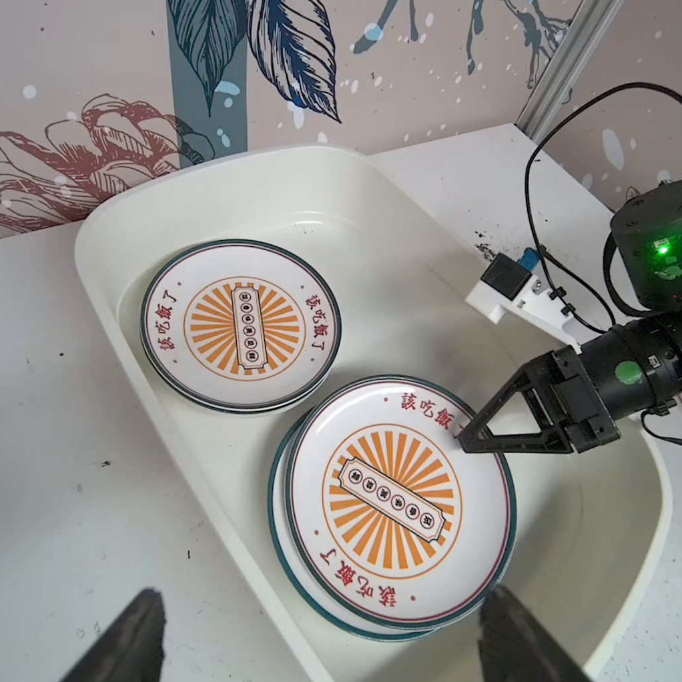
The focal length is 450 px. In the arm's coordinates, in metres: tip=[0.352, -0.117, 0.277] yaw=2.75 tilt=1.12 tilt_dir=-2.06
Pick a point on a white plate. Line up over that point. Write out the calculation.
White plate: at (241, 323)
Going straight down, the gripper lands at: (244, 681)
Error right in the picture: about -0.027 m
Error up in the picture: about 0.257 m
Picture right, in the arm's axes = (cos(yaw), sin(yaw)) = (cos(2.75), sin(2.75)) = (-0.924, 0.382)
Picture up, in the arm's axes = (-sin(yaw), cos(yaw)) = (-0.382, -0.924)
Move = error right * picture right + error up * picture up = -0.027 * (-0.924, 0.382) + 0.257 * (-0.382, -0.924) = (-0.073, -0.248) m
New position = tip + move = (0.352, -0.117) + (-0.073, -0.248) = (0.279, -0.365) m
Distance to move = sqrt((-0.073)^2 + (-0.248)^2) = 0.259 m
Lined up before the move (within 0.02 m)? 0.259 >= 0.02, so no
